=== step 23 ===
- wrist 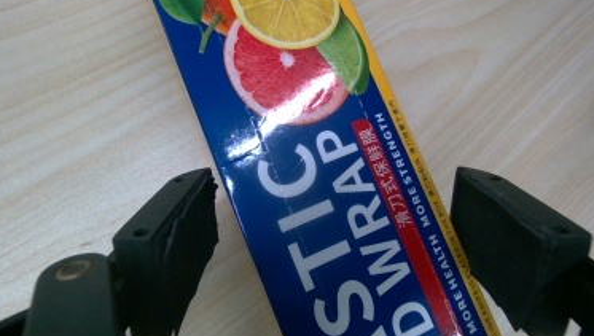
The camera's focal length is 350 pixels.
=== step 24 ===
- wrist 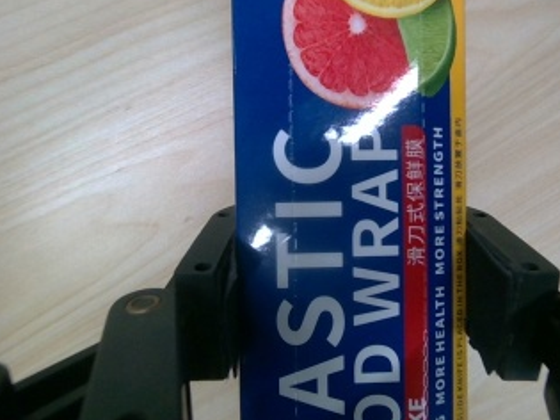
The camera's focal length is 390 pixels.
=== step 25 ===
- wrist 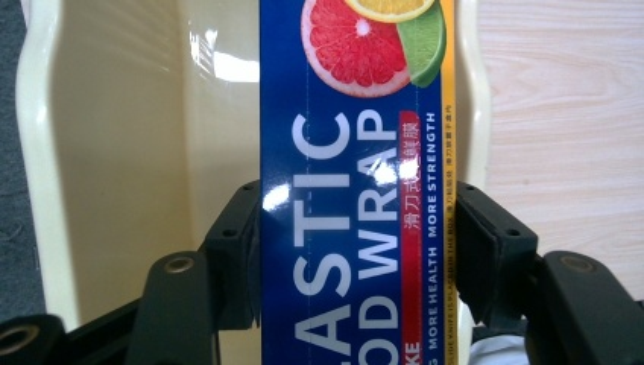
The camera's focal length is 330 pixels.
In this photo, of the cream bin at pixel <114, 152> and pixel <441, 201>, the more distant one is the cream bin at pixel <114, 152>.
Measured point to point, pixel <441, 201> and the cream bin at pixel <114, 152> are 5.6 inches apart.
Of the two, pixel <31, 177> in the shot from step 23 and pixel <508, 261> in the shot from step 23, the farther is pixel <31, 177> in the shot from step 23.
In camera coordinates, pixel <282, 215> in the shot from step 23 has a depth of 3.3 inches.
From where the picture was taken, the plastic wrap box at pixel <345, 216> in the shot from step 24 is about 3.2 inches away.
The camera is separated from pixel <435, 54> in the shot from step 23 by 6.3 inches.
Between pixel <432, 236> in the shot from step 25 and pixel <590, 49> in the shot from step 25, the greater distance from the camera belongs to pixel <590, 49> in the shot from step 25.
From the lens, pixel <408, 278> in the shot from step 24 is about 3.2 inches away.
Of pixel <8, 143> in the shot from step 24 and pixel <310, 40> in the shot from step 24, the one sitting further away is pixel <8, 143> in the shot from step 24.
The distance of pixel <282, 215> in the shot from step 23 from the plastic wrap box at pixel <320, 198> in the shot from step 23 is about 0.4 inches.
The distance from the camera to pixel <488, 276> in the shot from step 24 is 2.9 inches.
